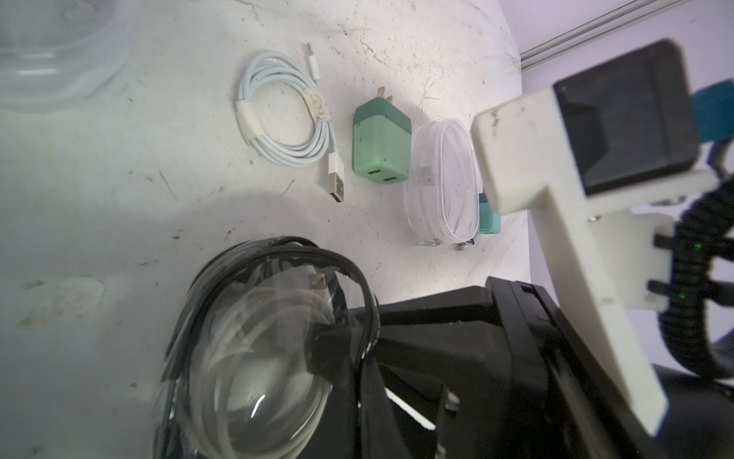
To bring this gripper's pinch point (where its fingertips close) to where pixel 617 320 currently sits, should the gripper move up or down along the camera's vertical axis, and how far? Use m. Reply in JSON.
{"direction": "up", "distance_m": 0.028}

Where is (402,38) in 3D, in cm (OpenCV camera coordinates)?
(4.0, -16.9, 24.8)

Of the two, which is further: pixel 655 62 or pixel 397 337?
pixel 397 337

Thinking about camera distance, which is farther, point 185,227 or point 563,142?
point 185,227

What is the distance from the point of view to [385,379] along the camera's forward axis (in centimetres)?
12.8

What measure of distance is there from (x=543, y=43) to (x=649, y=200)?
2.729 ft

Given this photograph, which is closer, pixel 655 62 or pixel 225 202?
pixel 655 62

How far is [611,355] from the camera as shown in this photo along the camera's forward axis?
6.9 cm

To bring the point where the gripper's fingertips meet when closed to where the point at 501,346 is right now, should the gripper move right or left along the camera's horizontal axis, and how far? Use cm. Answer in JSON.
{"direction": "right", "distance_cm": 4.5}

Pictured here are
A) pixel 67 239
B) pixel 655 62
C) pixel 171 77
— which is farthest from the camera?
pixel 171 77

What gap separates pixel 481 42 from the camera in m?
0.43

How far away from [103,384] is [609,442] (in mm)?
151

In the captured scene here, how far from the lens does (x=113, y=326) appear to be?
0.09 m

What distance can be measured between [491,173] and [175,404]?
129 mm

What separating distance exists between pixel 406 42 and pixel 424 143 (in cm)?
11.0

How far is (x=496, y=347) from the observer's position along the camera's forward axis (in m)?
0.08

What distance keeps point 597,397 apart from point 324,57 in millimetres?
202

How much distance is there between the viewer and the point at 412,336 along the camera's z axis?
9.7cm

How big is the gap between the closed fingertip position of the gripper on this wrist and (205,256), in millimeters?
81

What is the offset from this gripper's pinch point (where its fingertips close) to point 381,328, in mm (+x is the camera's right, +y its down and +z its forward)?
(8, -11, 11)

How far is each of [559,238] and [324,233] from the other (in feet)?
0.39

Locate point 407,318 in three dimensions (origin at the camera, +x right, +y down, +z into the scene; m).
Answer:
(0.021, 0.039, 0.118)

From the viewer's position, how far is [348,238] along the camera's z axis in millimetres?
177

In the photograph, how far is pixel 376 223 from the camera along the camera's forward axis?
0.656ft

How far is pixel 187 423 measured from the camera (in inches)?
3.69

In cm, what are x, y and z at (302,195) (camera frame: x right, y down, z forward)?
(-3.4, -1.7, 15.2)

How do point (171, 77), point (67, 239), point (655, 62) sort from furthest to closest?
1. point (171, 77)
2. point (67, 239)
3. point (655, 62)
